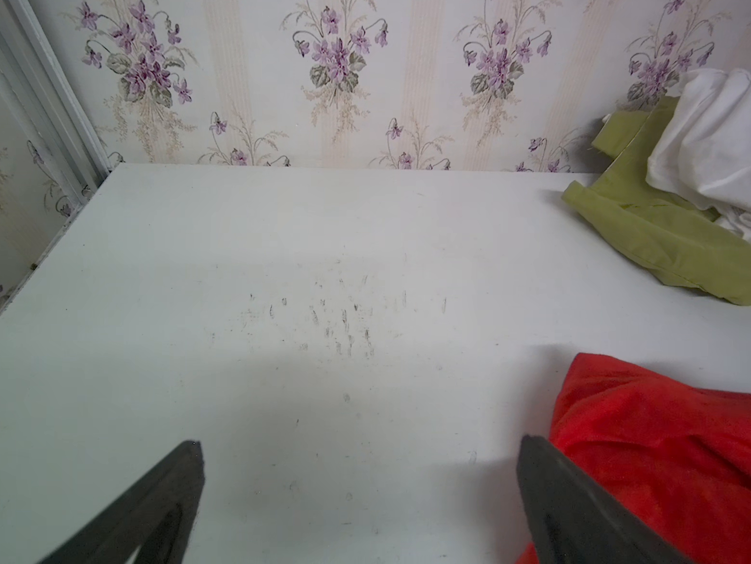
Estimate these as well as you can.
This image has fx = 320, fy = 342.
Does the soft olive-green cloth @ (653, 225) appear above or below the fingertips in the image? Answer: above
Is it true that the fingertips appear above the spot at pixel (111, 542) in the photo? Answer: yes
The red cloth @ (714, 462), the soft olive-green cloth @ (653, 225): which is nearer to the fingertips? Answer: the red cloth
